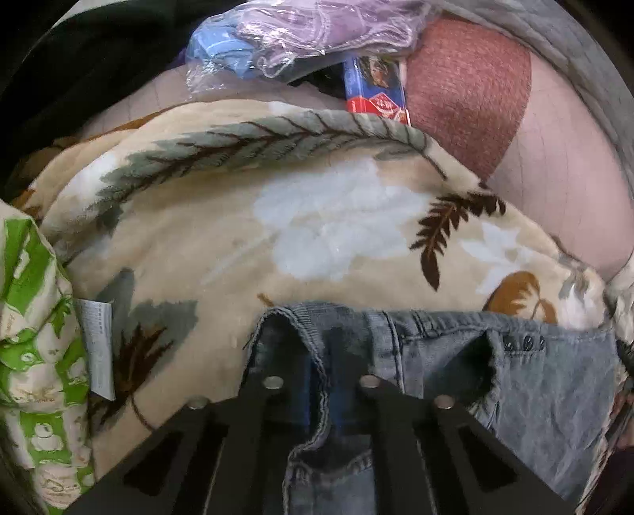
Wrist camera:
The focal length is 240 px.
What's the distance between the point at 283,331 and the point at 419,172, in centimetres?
Just about 13.6 centimetres.

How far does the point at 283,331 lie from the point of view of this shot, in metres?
Maybe 0.113 metres.

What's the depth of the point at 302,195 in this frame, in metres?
Maybe 0.134 metres.

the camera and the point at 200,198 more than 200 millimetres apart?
no

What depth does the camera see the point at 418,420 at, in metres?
Its depth is about 0.060 metres.

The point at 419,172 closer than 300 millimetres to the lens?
yes

